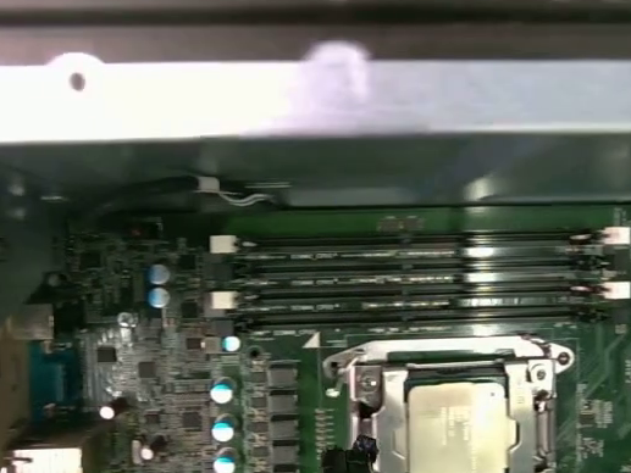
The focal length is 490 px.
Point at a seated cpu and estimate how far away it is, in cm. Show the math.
Position in the image: (454, 437)
Endpoints: (407, 437), (508, 437)
Size in pixels = 508 − 407 = 101 px
Real size ≈ 4.1 cm
Depth = focal length × real size ÷ size in pixels = 490 × 4.1 ÷ 101 = 19.9 cm
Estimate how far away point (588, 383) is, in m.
0.201
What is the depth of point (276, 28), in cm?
4.3
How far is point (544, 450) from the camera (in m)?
0.195
